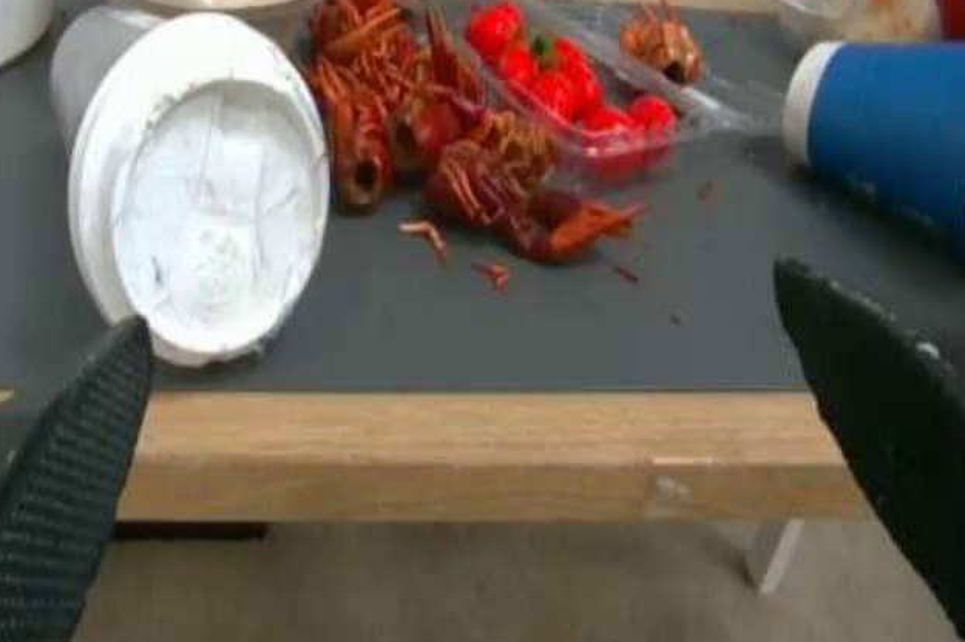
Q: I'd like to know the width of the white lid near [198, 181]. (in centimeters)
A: Roughly 9.0 centimetres
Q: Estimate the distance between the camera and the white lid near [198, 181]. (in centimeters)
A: Roughly 27.1 centimetres
